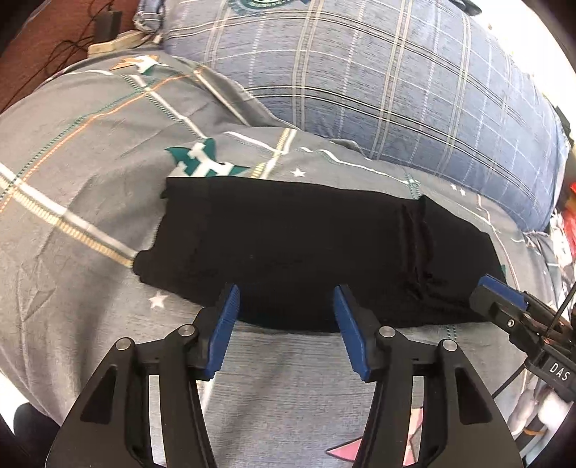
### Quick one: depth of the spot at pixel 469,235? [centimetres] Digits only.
18.3

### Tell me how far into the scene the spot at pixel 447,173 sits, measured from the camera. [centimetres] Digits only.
37.6

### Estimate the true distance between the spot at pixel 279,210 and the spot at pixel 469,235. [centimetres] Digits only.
20.7

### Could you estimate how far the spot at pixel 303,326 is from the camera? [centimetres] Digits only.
15.2

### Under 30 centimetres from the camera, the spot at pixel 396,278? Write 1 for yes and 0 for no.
1

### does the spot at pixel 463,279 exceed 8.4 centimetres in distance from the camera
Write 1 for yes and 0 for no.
1

